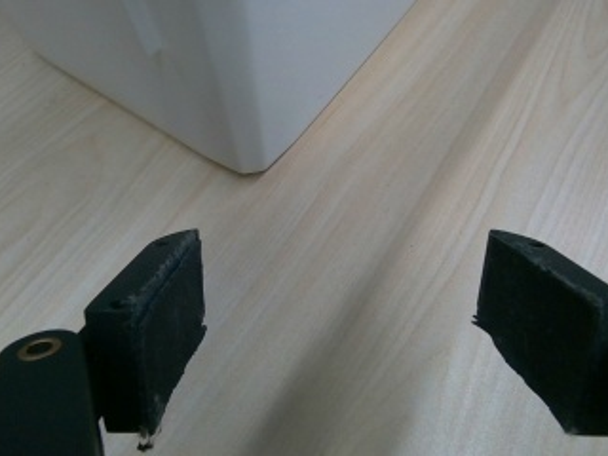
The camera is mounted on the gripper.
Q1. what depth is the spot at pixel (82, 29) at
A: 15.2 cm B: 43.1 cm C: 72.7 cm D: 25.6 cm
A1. A: 15.2 cm

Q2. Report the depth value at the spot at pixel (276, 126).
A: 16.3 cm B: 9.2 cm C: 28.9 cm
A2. A: 16.3 cm

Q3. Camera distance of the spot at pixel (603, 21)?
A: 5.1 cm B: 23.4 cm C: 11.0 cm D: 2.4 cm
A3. B: 23.4 cm

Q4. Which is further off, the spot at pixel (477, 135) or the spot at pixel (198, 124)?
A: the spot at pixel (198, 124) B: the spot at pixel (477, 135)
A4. B: the spot at pixel (477, 135)

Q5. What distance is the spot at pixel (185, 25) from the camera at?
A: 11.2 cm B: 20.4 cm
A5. A: 11.2 cm

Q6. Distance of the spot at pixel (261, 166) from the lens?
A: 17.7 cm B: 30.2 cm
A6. A: 17.7 cm

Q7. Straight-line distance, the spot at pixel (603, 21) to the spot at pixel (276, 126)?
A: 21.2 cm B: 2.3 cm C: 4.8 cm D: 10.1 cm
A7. A: 21.2 cm

